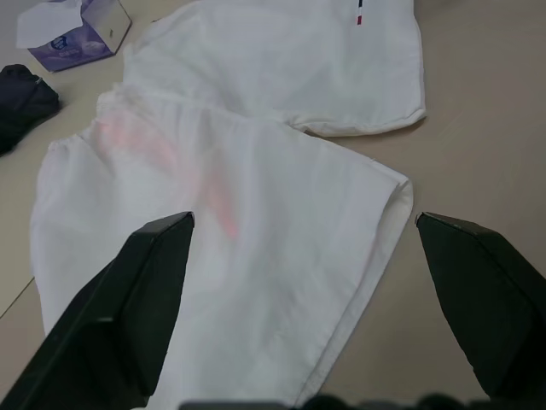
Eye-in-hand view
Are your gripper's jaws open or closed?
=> Your gripper's jaws are open.
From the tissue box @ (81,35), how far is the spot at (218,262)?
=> 0.420m
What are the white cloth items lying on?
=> A beige surface.
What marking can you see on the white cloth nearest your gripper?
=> It has a faint pinkish-red patch on it.
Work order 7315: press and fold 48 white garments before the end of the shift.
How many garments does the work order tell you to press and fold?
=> The work order calls for 48 garments.
